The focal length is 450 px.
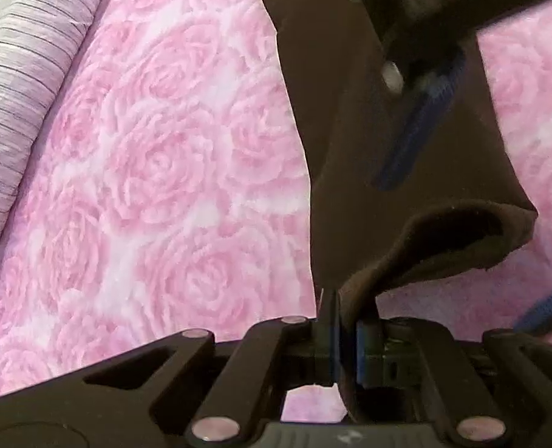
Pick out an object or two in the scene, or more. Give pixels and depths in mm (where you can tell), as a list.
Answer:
- dark brown garment [358,3]
- pink rose bedspread [164,143]: 400 mm

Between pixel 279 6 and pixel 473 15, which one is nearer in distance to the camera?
pixel 473 15

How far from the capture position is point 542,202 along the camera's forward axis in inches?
9.09

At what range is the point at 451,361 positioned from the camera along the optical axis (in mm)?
82

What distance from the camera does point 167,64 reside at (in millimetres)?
431

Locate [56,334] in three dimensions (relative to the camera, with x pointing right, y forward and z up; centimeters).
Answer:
(-22.2, 40.3, -11.1)

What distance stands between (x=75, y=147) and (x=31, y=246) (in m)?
0.122

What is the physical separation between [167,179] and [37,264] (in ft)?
0.646

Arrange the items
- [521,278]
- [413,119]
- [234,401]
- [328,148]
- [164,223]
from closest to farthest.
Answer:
[234,401], [413,119], [521,278], [328,148], [164,223]

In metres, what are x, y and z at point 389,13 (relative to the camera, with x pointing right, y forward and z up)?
(0.030, 0.111, 0.058)

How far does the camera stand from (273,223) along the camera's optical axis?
1.057 ft

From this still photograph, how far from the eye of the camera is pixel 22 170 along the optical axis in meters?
0.487

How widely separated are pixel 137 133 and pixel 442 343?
1.275 feet

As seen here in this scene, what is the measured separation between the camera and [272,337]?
103 mm

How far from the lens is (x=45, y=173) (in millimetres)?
480

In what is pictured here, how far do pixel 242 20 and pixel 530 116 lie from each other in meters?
0.279

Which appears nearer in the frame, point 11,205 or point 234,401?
point 234,401

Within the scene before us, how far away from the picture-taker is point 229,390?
7.7 centimetres
